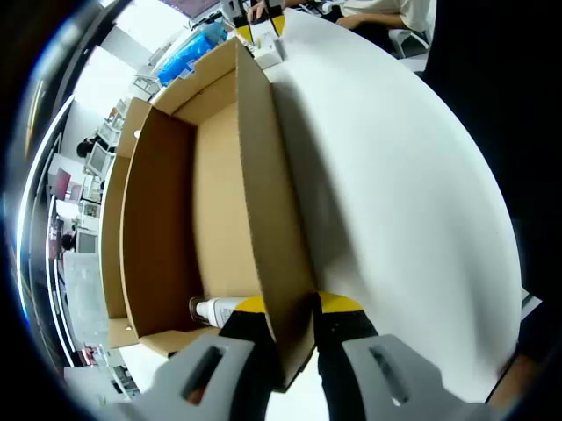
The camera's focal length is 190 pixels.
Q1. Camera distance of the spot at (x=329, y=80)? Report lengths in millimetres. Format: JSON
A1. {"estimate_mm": 180}

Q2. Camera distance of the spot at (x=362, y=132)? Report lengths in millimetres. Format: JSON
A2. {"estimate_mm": 155}

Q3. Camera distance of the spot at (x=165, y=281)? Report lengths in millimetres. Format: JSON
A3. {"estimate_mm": 154}

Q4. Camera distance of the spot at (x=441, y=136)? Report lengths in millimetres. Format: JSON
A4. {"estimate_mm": 125}

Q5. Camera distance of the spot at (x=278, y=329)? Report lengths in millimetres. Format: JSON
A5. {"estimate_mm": 70}

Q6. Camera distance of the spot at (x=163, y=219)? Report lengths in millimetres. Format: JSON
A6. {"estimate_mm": 175}

